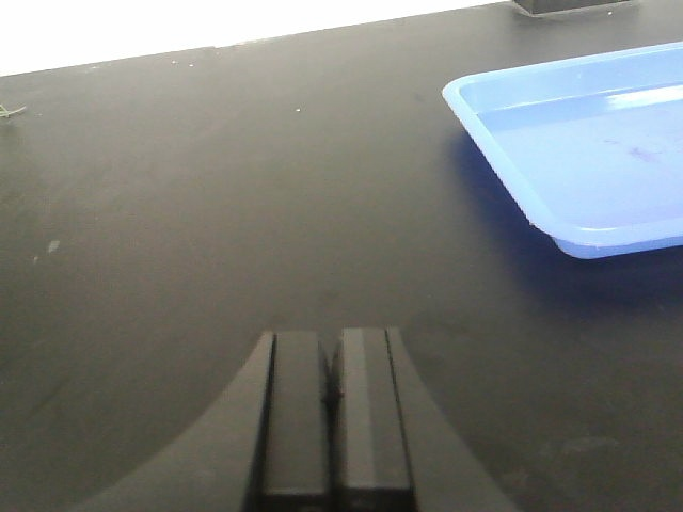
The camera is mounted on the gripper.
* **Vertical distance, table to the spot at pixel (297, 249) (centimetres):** 0
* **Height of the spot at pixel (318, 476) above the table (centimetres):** 14
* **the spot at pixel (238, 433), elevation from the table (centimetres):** 14
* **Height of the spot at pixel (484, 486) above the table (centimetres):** 14
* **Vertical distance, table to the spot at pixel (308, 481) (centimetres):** 14
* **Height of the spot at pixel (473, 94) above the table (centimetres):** 2
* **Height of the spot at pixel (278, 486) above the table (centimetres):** 14
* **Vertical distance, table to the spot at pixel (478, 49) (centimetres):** 0
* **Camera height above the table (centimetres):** 21
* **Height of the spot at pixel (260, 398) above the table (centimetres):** 14
